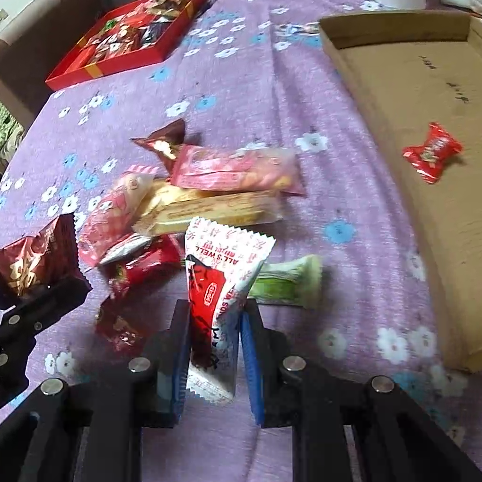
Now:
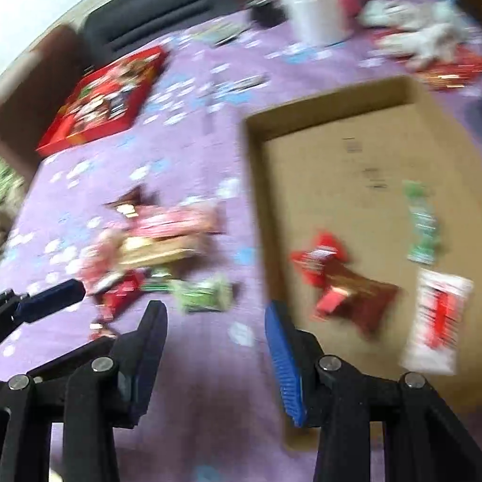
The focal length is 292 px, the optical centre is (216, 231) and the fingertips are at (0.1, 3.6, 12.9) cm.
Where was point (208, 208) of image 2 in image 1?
[284, 159]
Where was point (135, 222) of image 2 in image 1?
[174, 166]
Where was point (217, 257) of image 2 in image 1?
[298, 228]
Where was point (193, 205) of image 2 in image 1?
[262, 152]
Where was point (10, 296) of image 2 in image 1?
out of view
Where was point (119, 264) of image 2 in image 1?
[146, 224]
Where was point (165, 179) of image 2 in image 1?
[214, 118]
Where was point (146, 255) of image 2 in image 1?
[191, 214]
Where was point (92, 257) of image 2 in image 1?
[103, 211]
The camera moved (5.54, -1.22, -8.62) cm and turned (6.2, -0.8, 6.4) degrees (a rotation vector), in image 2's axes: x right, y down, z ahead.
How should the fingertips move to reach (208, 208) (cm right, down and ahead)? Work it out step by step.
Same point in image 1: (284, 159)
Lens distortion: small
Without the rotation = (284, 159) rotated by (-6.2, 0.8, -6.4) degrees = (280, 184)
Shift in x = 280 - 208 = 72 px
Pixels from centre = 280 - 216 = 64 px
Depth = (focal length * move right - pixels from centre * move ahead) / shift = (292 * 5.54 - 64 * (-8.62)) / 72 = (1617.68 - (-551.68)) / 72 = 2169.36 / 72 = 30.1 cm
Right of the camera = (x - centre x) * depth / focal length = (208 - 216) * 30.1 / 292 = -0.8 cm
Down from the camera = (y - centre y) * depth / focal length = (208 - 231) * 30.1 / 292 = -2.4 cm
From the fingertips = (right, down, depth) - fingertips = (-0.8, -2.4, 30.1) - (0.1, 3.6, 12.9) = (-0.9, -6.0, 17.2) cm
Between the fingers? no
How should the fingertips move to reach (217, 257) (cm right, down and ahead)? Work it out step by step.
Same point in image 1: (298, 228)
Lens distortion: small
Without the rotation = (298, 228) rotated by (-6.2, 0.8, -6.4) degrees = (304, 250)
Shift in x = 304 - 217 = 87 px
Pixels from centre = 304 - 216 = 88 px
Depth = (focal length * move right - pixels from centre * move ahead) / shift = (292 * 5.54 - 88 * (-8.62)) / 87 = (1617.68 - (-758.56)) / 87 = 2376.24 / 87 = 27.3 cm
Right of the camera = (x - centre x) * depth / focal length = (217 - 216) * 27.3 / 292 = 0.1 cm
Down from the camera = (y - centre y) * depth / focal length = (257 - 231) * 27.3 / 292 = 2.4 cm
From the fingertips = (right, down, depth) - fingertips = (0.1, 2.4, 27.3) - (0.1, 3.6, 12.9) = (0.0, -1.2, 14.4) cm
Between the fingers? no
